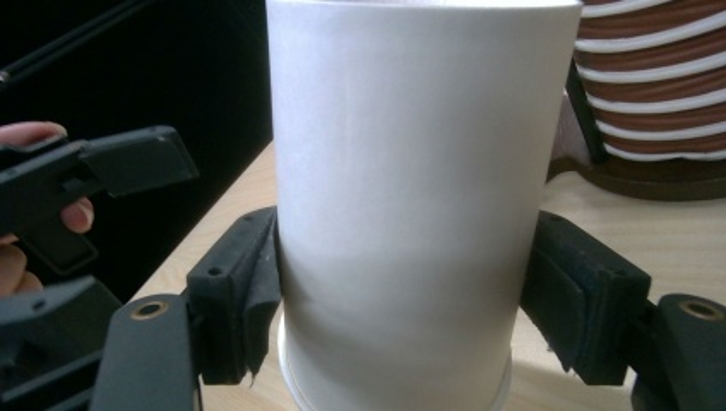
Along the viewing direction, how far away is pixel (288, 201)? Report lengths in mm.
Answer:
I'd say 72mm.
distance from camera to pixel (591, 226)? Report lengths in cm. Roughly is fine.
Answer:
About 17cm.
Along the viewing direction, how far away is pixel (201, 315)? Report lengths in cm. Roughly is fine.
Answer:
Looks like 6cm.
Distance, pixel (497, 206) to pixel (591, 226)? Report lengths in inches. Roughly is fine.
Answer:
It comes to 5in.
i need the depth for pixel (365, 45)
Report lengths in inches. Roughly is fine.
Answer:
Close to 2in.
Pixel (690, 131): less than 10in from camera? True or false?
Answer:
true
